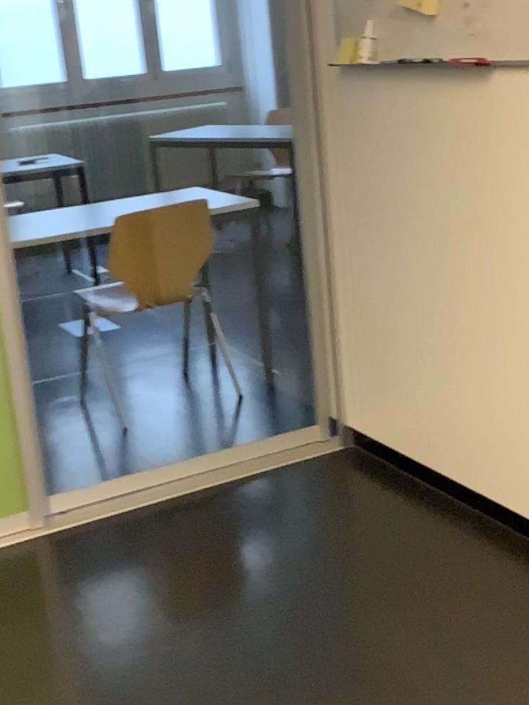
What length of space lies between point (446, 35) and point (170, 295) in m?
1.75

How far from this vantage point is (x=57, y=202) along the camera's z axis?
4.80m

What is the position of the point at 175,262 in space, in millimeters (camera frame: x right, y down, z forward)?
(-331, -336, 4312)

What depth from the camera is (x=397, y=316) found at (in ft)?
11.6

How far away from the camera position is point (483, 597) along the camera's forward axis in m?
2.90

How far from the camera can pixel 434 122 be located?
3134 mm

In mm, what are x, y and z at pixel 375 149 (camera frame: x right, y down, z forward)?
(336, -613, 3457)

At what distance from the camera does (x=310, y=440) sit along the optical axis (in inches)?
157

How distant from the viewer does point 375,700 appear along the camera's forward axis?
2524 millimetres

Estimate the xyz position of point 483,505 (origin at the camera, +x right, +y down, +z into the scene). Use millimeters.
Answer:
(630, 440, 3312)

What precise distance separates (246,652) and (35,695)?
0.49 metres

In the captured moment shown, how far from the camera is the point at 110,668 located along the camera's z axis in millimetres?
2746

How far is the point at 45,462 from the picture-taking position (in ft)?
13.4

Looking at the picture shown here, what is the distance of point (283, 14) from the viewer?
3.72 m
